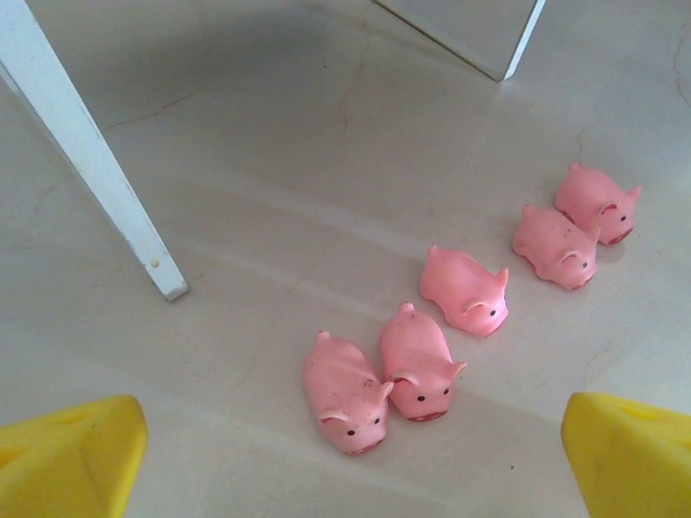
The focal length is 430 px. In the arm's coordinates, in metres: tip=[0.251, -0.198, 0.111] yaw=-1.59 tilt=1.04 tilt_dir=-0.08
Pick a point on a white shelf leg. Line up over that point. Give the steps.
White shelf leg: pixel (35, 72)
Spot straight below the gripper: (332, 474)
Gap right in the image ≈ -0.085 m
Gap up in the image ≈ 0.079 m
Image right, in the arm's axes = (cos(yaw), sin(yaw)) = (cos(-1.59), sin(-1.59)) = (-0.019, -1.000)
Image up, in the arm's axes = (-sin(yaw), cos(yaw)) = (1.000, -0.019)
Move = gap right × image right + gap up × image up = -0.085 × (-0.019, -1.000) + 0.079 × (1.000, -0.019) = (0.081, 0.083) m
Target = tip + move = (0.251, -0.198) + (0.081, 0.083) = (0.332, -0.115) m
Length of the move = √(0.081² + 0.083²) = 0.116 m
Lined up to begin with (within 0.02 m)? 0.116 ≥ 0.02, so no
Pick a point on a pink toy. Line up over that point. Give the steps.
Pink toy: pixel (588, 196)
Spot straight below the gripper: (332, 474)
Gap right in the image ≈ 0.142 m
Gap up in the image ≈ 0.137 m
Image right, in the arm's axes = (cos(yaw), sin(yaw)) = (cos(-1.59), sin(-1.59)) = (-0.019, -1.000)
Image up, in the arm's axes = (-sin(yaw), cos(yaw)) = (1.000, -0.019)
Move = gap right × image right + gap up × image up = 0.142 × (-0.019, -1.000) + 0.137 × (1.000, -0.019) = (0.134, -0.145) m
Target = tip + move = (0.251, -0.198) + (0.134, -0.145) = (0.385, -0.343) m
Length of the move = √(0.134² + (-0.145)²) = 0.197 m
Lined up to begin with (within 0.02 m)? 0.197 ≥ 0.02, so no
